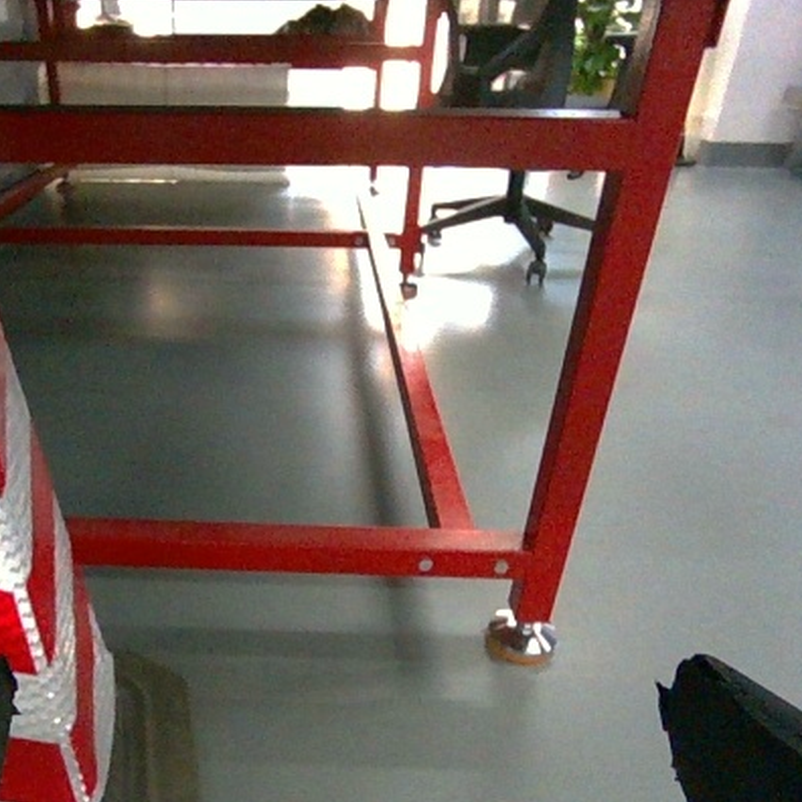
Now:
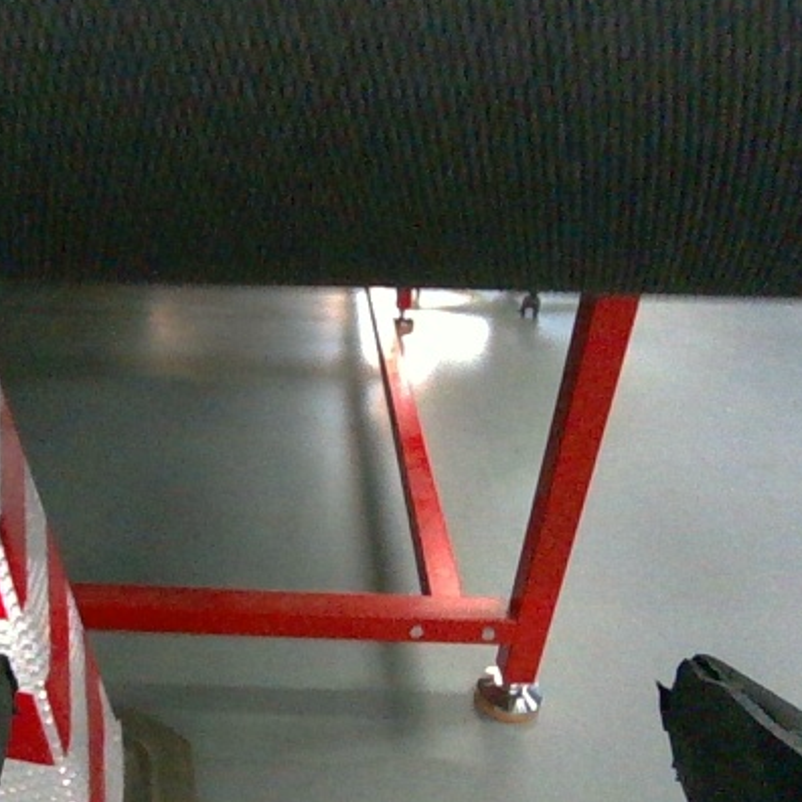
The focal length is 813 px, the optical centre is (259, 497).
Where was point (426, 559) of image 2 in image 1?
[434, 495]
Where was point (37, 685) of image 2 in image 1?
[17, 583]
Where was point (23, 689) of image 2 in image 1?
[1, 587]
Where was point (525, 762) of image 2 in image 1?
[539, 704]
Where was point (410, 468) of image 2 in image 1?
[416, 412]
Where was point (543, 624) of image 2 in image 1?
[559, 557]
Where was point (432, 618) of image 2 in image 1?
[442, 551]
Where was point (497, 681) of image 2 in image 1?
[509, 622]
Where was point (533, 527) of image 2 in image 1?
[549, 451]
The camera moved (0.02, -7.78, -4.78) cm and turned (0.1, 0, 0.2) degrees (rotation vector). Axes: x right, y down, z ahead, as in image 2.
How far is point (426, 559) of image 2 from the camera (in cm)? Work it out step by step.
Same point in image 1: (434, 495)
Lens distortion: small
With the camera's turn undone = (434, 495) rotated by (-0.1, 0, -0.2) degrees = (434, 496)
Parallax in y = 496 - 559 = -63 px
Pixels from centre = 496 - 497 = -1 px
Depth = (focal length × move down - pixels from centre × move ahead) / parallax = (813 × (-7.78) - (-1) × (-4.78)) / (-63) = (-6325.14 - 4.78) / (-63) = -6329.92 / (-63) = 100.5 cm
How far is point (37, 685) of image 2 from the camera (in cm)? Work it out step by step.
Same point in image 1: (17, 583)
Lens distortion: small
With the camera's turn undone = (17, 583) rotated by (-0.1, 0, -0.2) degrees = (17, 585)
Parallax in y = 585 - 685 = -100 px
Pixels from centre = 585 - 497 = 88 px
Depth = (focal length × move down - pixels from centre × move ahead) / parallax = (813 × (-7.78) - 88 × (-4.78)) / (-100) = (-6325.14 - (-420.64)) / (-100) = -5904.5 / (-100) = 59.0 cm
